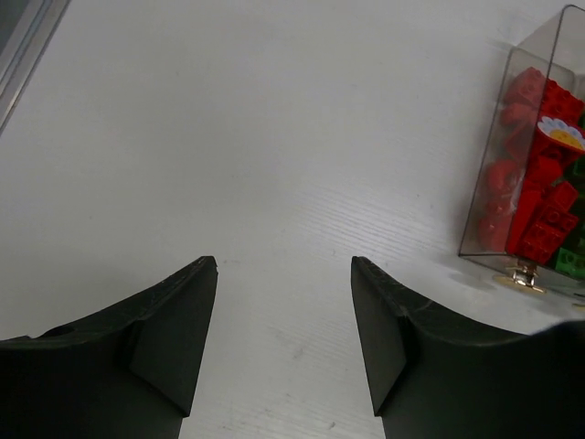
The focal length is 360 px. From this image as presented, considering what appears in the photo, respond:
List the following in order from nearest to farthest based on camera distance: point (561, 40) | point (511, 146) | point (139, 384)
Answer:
point (139, 384)
point (511, 146)
point (561, 40)

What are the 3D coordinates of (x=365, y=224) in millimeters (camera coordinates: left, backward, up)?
(-61, -313, 0)

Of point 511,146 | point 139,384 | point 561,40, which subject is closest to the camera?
point 139,384

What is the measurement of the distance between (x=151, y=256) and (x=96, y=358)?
234 mm

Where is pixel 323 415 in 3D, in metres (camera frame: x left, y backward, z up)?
(-0.023, -0.291, -0.156)

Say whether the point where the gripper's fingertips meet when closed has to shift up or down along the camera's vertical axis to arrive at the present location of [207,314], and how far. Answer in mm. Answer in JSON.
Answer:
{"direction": "down", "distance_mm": 19}

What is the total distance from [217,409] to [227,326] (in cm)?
6.4

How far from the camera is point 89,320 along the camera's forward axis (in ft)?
0.27

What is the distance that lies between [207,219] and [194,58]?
0.14m

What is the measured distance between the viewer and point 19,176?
10.77 inches

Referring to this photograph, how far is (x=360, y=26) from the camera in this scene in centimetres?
33.1

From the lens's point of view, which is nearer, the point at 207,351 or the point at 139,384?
the point at 139,384

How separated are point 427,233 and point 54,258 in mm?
308

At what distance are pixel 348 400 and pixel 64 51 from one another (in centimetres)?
36.9

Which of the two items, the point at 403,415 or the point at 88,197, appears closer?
the point at 403,415

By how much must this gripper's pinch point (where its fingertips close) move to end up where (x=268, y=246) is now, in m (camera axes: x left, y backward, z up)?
(0.016, -0.148, -0.002)

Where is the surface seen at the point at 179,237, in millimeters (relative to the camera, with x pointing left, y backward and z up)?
(93, -288, -10)

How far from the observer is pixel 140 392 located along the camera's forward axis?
0.262 feet

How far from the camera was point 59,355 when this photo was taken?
0.05 meters

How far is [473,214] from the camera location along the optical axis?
32.1 cm

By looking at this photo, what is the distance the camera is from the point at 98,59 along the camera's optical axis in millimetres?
292

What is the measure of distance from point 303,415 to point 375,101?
278 mm

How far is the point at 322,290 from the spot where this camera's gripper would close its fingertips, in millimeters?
159

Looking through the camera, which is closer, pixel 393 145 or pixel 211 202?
pixel 211 202

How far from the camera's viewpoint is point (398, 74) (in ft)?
1.09

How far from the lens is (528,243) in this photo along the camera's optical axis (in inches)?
11.98

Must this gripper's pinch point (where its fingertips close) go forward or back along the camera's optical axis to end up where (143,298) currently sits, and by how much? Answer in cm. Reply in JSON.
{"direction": "back", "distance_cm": 5.2}
